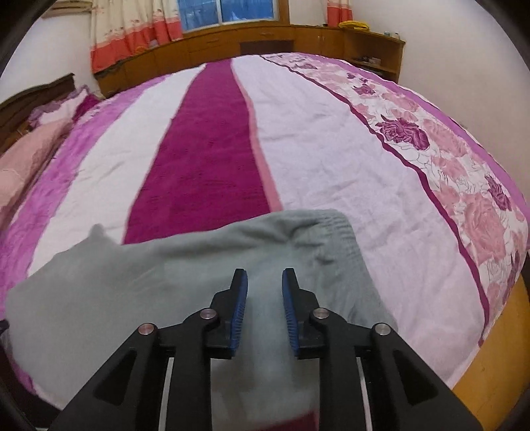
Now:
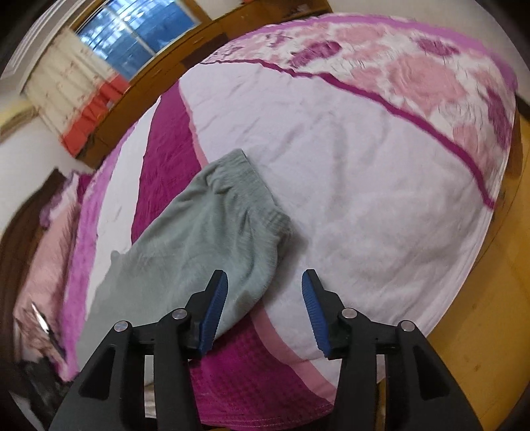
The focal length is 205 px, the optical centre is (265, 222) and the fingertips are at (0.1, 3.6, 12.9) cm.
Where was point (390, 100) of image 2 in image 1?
[460, 235]
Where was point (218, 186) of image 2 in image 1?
[323, 253]
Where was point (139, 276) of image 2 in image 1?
[136, 294]
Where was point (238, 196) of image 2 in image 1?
[342, 276]
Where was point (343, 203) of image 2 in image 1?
[415, 325]
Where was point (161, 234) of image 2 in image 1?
[195, 260]
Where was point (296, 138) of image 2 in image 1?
[393, 236]
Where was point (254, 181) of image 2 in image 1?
[362, 270]
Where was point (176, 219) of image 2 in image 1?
[227, 253]
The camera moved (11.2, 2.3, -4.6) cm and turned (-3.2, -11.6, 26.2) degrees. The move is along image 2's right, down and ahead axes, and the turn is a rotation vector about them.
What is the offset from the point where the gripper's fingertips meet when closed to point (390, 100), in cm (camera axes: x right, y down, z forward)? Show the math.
In image 1: (460, 235)
Lens distortion: too large to triangulate
Estimated depth ~ 14.8 cm
Right of the camera ~ 12.6 cm
Down from the camera ~ -12.2 cm
Offset = (right, down, depth) - fingertips = (12.6, -12.2, 14.8) - (0.1, 3.6, 12.9) = (12.5, -15.8, 1.9) cm
Between the fingers? no
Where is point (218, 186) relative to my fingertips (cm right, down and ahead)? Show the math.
In image 1: (323, 253)
Lens distortion: small
Corrected for the turn = (323, 253) rotated by (3.2, 11.6, -26.2) degrees = (376, 203)
Parallax in x = 376 - 218 = 158 px
Pixels from centre = 376 - 265 = 111 px
Depth = (focal length * move right - pixels from centre * move ahead) / parallax = (205 * 11.2 - 111 * (-4.6)) / 158 = (2296 - (-510.6)) / 158 = 2806.6 / 158 = 17.8 cm
Right of the camera ~ -4.1 cm
Down from the camera ~ -3.3 cm
Offset = (right, down, depth) - fingertips = (-4.1, -3.3, 17.8) - (0.1, 3.6, 12.9) = (-4.2, -6.9, 4.9) cm
Between the fingers? no
